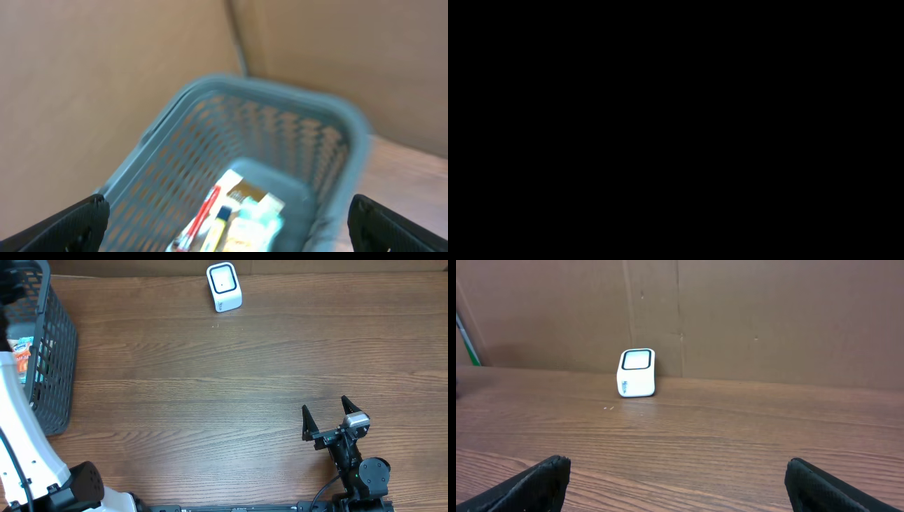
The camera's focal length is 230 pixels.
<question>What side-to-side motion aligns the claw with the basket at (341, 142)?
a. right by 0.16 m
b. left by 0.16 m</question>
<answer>a</answer>
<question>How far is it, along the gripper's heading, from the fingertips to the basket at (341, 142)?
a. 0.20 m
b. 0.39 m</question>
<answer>a</answer>
